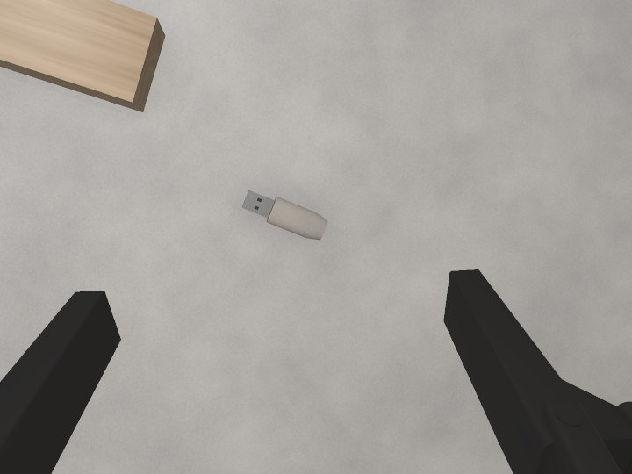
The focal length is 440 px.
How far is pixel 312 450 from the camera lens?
0.204m

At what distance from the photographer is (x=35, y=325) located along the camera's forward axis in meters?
0.182

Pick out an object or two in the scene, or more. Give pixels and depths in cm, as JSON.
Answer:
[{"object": "block", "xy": [82, 46], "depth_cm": 16.2}, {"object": "plug", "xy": [287, 215], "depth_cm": 18.3}]

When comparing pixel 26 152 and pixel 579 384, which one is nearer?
pixel 26 152

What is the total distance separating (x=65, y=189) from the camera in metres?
0.181

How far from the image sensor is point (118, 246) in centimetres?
18.5

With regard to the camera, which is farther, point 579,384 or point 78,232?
point 579,384

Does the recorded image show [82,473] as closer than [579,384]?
Yes

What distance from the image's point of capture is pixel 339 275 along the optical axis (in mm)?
201

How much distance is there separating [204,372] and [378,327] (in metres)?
0.082

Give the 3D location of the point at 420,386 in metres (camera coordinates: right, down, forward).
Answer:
(0.050, 0.072, 0.211)

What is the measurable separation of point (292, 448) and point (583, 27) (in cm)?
24.6

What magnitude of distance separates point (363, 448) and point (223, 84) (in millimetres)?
179

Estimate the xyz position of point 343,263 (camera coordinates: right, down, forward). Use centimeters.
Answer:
(1.3, 1.2, 20.1)

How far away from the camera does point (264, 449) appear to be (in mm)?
201

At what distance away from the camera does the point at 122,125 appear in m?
0.183

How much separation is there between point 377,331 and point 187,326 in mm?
87

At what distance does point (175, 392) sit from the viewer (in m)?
0.193
